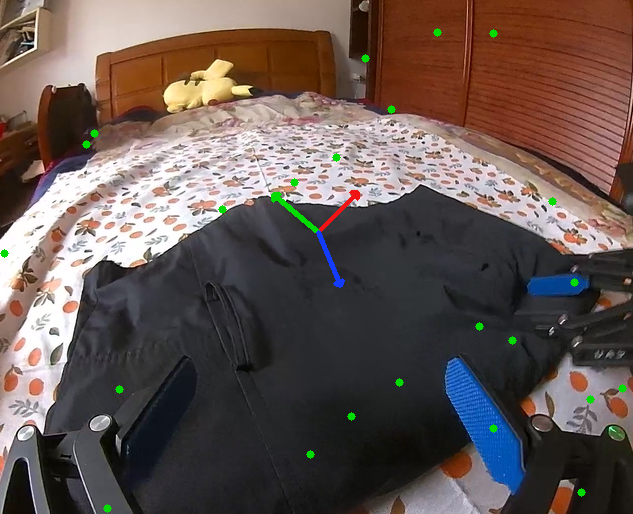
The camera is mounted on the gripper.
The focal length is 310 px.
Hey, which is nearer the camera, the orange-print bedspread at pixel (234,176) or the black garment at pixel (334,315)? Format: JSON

{"answer": "black garment"}

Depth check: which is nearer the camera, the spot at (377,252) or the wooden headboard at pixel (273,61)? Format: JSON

{"answer": "spot at (377,252)"}

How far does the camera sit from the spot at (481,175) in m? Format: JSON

{"answer_m": 0.589}

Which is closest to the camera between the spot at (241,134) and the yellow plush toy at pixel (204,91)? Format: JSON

{"answer": "spot at (241,134)"}

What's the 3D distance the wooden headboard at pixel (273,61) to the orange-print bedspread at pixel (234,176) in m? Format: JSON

{"answer_m": 1.454}

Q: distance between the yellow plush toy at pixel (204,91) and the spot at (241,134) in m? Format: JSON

{"answer_m": 0.698}

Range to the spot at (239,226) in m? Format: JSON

{"answer_m": 0.320}

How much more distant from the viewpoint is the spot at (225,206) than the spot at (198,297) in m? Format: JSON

{"answer_m": 0.231}

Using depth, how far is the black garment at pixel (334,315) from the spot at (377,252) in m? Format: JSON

{"answer_m": 0.093}

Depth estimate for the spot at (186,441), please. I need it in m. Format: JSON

{"answer_m": 0.129}

